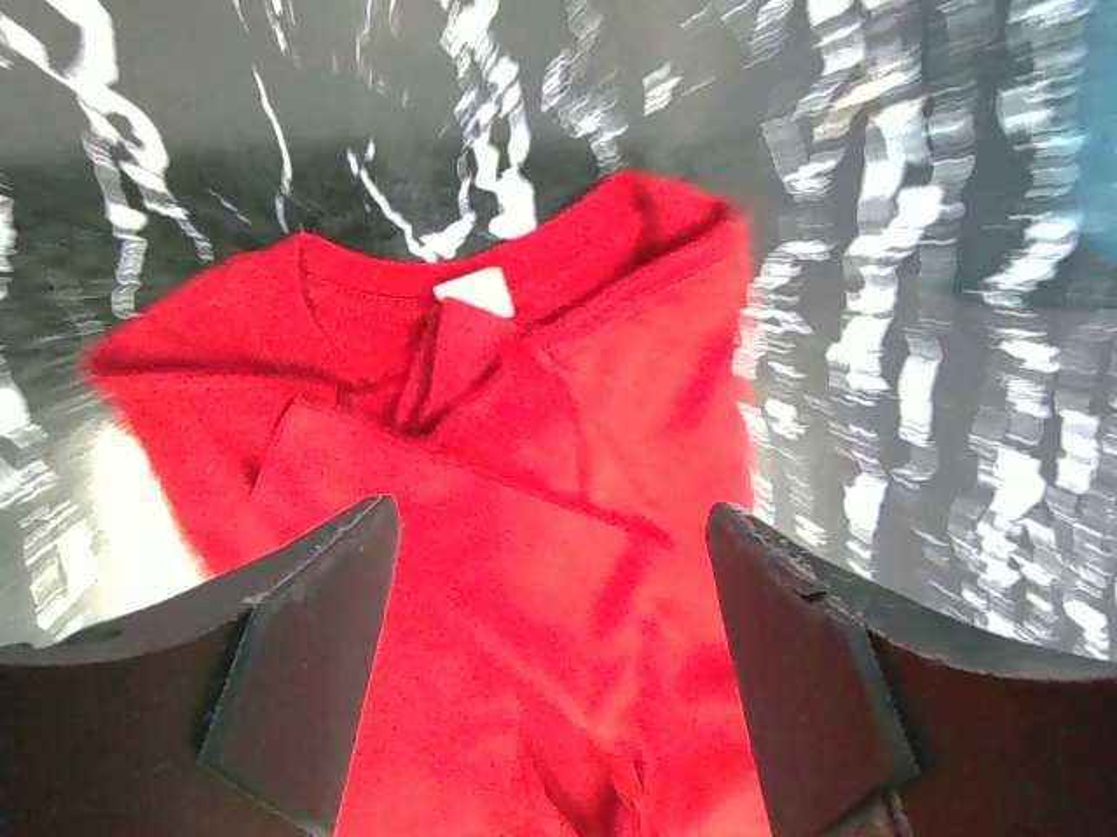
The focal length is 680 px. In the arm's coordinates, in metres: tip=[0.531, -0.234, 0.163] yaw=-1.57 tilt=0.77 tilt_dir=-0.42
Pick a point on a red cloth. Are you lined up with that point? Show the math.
Red cloth: pixel (555, 445)
Spot straight below the gripper: (429, 416)
Gap right in the image ≈ 0.054 m
Gap up in the image ≈ -0.015 m
Image right, in the arm's axes = (cos(yaw), sin(yaw)) = (cos(-1.57), sin(-1.57)) = (0.001, -1.000)
Image up, in the arm's axes = (-sin(yaw), cos(yaw)) = (1.000, 0.001)
Move = gap right * image right + gap up * image up = 0.054 * (0.001, -1.000) + (-0.015) * (1.000, 0.001) = (-0.015, -0.054) m
Goal = tip + move = (0.531, -0.234) + (-0.015, -0.054) = (0.516, -0.288) m
Distance to move = sqrt((-0.015)^2 + (-0.054)^2) = 0.056 m
Lined up (within 0.02 m)? 0.056 >= 0.02, so no
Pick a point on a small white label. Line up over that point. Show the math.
Small white label: pixel (482, 288)
Spot straight below the gripper: (429, 416)
Gap right in the image ≈ 0.022 m
Gap up in the image ≈ 0.051 m
Image right, in the arm's axes = (cos(yaw), sin(yaw)) = (cos(-1.57), sin(-1.57)) = (0.001, -1.000)
Image up, in the arm's axes = (-sin(yaw), cos(yaw)) = (1.000, 0.001)
Move = gap right * image right + gap up * image up = 0.022 * (0.001, -1.000) + 0.051 * (1.000, 0.001) = (0.051, -0.022) m
Goal = tip + move = (0.531, -0.234) + (0.051, -0.022) = (0.582, -0.256) m
Distance to move = sqrt(0.051^2 + (-0.022)^2) = 0.056 m
Lined up before moving (within 0.02 m)? 0.056 >= 0.02, so no
